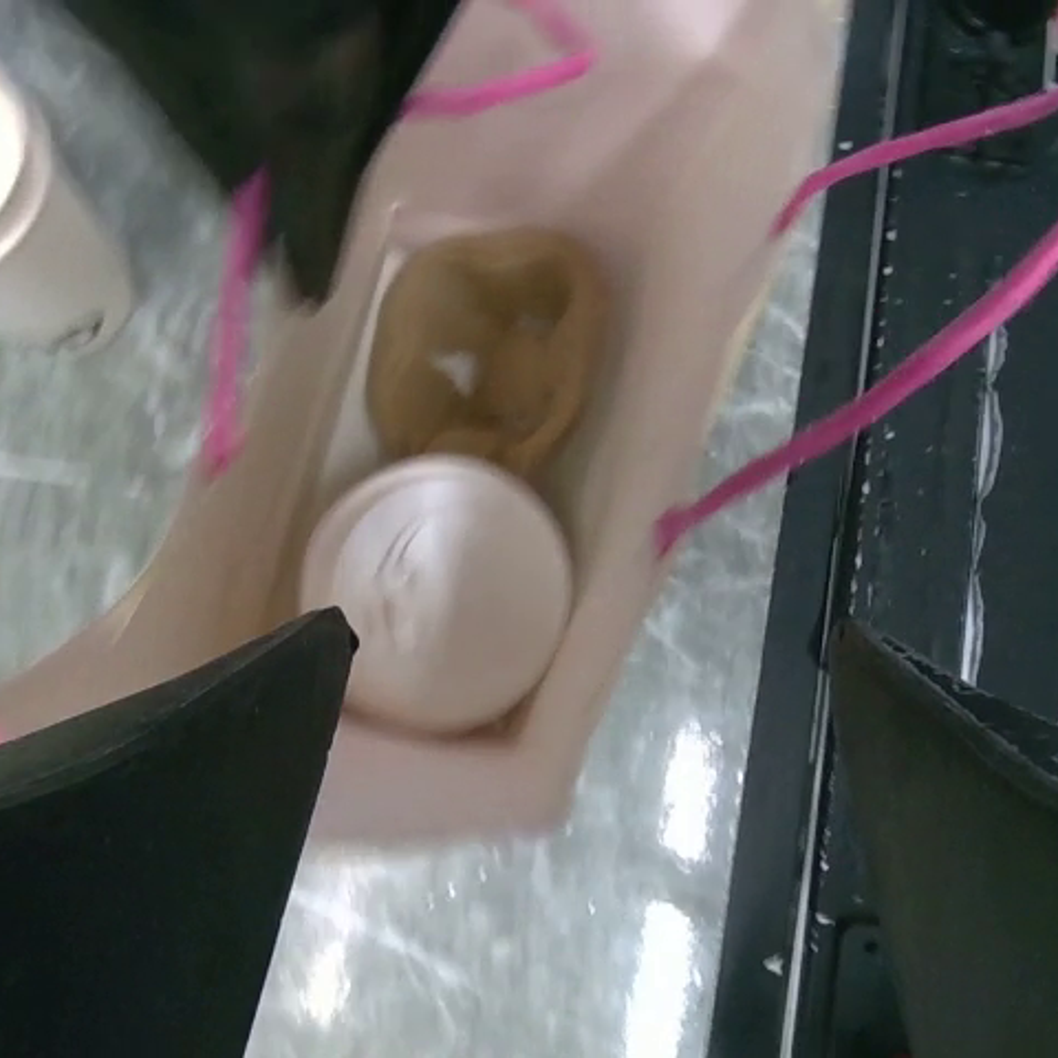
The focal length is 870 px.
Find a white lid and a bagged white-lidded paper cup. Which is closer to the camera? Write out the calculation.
White lid: pixel (444, 560), depth: about 28.4 cm
Bagged white-lidded paper cup: pixel (23, 265), depth: about 31.8 cm
Comparison: 28.4 < 31.8
Closer: white lid
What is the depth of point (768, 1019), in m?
0.41
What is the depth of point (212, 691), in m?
0.10
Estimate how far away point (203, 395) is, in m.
0.41
